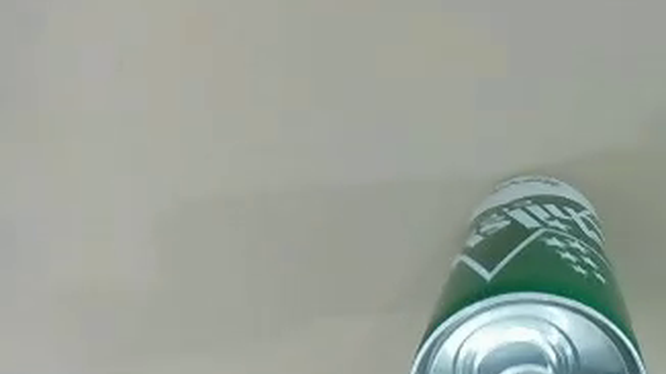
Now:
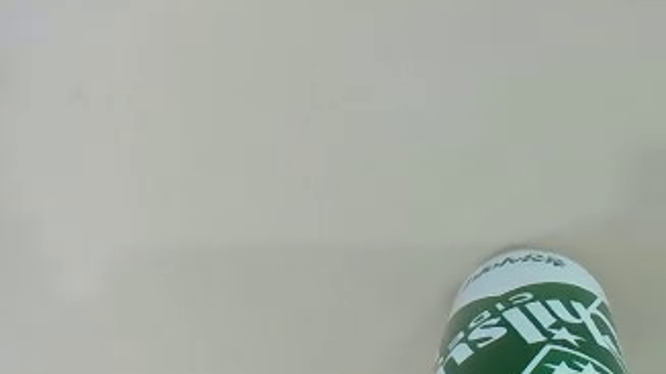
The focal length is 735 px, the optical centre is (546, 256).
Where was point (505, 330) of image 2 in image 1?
[509, 221]
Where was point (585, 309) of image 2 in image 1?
[576, 213]
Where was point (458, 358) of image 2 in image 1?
[472, 244]
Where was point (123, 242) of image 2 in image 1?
[169, 199]
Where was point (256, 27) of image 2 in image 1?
[284, 7]
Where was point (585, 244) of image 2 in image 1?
[571, 177]
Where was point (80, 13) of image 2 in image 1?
[126, 2]
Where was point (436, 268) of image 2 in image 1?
[444, 205]
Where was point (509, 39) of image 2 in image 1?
[499, 7]
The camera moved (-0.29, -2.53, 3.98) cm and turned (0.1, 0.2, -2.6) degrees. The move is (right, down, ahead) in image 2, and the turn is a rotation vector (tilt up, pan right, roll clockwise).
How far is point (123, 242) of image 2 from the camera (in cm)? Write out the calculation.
Match in image 1: (169, 199)
Lens distortion: too large to triangulate
Estimated depth ≈ 23.7 cm
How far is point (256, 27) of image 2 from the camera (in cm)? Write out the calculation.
Match in image 1: (284, 7)
Lens distortion: too large to triangulate
Estimated depth ≈ 21.7 cm
